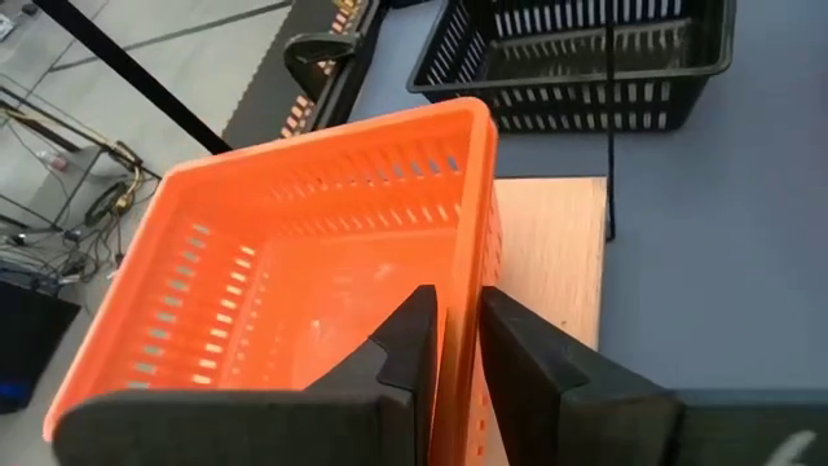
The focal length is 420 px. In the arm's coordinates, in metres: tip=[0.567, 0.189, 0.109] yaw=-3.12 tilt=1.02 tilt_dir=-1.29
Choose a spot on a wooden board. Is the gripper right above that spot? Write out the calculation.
Wooden board: pixel (550, 246)
Where the gripper would land: (456, 309)
Offset right in the picture ≈ 0.025 m
Offset up in the picture ≈ 0.048 m
Picture right, in the arm's axes = (cos(yaw), sin(yaw)) = (cos(-3.12), sin(-3.12)) = (-1.000, -0.022)
Picture up, in the arm's axes = (-sin(yaw), cos(yaw)) = (0.022, -1.000)
Move = offset right × picture right + offset up × picture up = 0.025 × (-1.000, -0.022) + 0.048 × (0.022, -1.000) = (-0.024, -0.049) m
Goal = tip + move = (0.567, 0.189) + (-0.024, -0.049) = (0.543, 0.140) m
Length of the move = √((-0.024)² + (-0.049)²) = 0.055 m
Lined up (within 0.02 m)? 0.055 ≥ 0.02, so no
